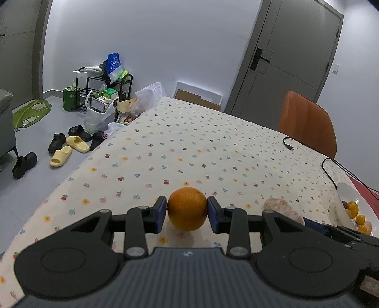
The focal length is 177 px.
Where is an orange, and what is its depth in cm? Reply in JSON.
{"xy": [187, 208], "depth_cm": 13.3}
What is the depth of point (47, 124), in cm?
141.7
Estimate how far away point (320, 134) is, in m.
0.686
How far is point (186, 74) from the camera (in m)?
1.584
